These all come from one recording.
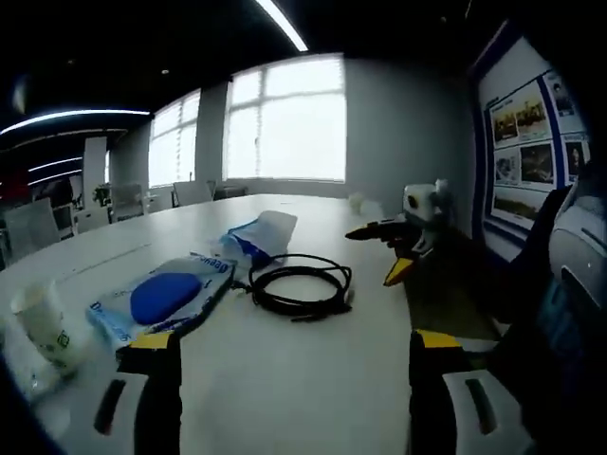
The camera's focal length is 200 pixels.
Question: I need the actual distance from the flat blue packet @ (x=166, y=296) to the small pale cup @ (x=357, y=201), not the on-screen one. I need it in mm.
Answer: 979

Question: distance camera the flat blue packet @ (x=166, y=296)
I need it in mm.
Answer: 200

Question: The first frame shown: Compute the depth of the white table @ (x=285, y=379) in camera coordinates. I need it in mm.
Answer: 133

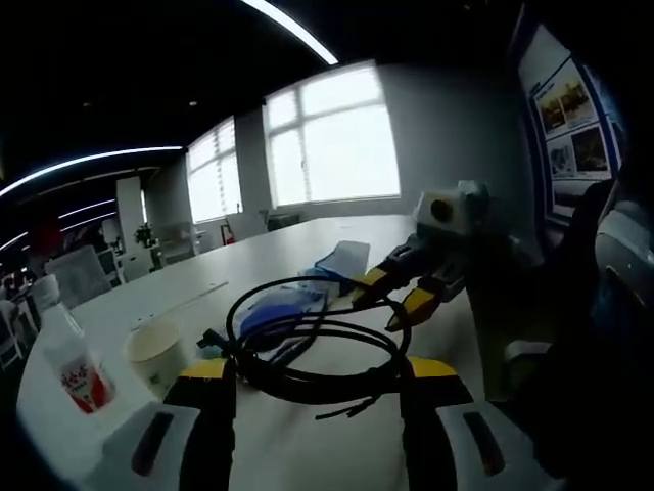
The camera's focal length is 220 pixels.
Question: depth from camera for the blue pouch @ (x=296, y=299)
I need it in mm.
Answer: 372

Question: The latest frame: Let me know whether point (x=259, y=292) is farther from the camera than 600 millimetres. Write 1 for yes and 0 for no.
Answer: 0

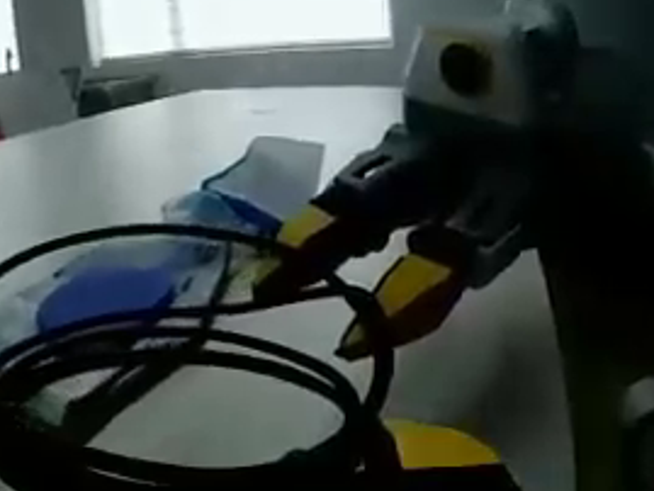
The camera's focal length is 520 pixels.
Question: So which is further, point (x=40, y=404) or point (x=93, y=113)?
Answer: point (x=93, y=113)

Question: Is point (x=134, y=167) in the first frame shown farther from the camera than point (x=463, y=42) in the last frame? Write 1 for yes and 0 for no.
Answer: 1

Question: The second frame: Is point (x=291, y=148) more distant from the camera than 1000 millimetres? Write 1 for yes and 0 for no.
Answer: 1

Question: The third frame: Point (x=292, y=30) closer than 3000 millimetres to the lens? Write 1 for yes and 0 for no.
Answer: 1

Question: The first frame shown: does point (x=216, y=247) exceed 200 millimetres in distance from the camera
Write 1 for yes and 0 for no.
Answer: 1

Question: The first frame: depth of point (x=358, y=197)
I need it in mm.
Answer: 1033

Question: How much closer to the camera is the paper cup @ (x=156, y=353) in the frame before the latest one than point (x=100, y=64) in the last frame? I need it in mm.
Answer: 2639

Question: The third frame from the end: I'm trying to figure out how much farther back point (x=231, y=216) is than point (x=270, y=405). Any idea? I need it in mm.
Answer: 685

